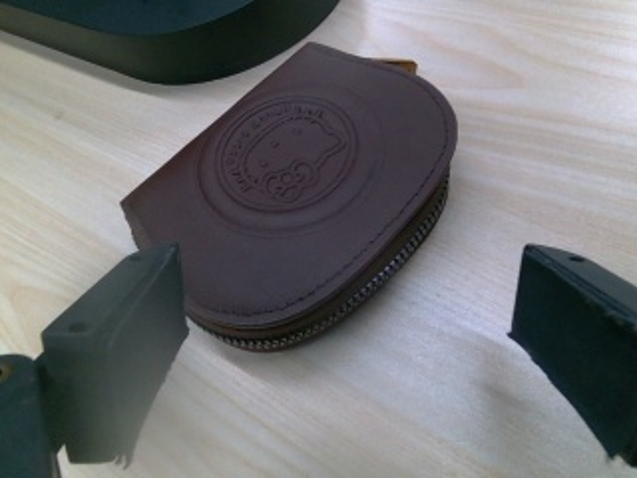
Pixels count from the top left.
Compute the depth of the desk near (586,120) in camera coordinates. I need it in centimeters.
15.8

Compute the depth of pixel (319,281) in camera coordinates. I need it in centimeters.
12.0

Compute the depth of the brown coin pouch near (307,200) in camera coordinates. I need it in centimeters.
13.5

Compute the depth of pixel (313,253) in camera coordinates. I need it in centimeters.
12.5

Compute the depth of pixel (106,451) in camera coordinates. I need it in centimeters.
6.7

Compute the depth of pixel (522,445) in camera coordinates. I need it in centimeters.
11.7

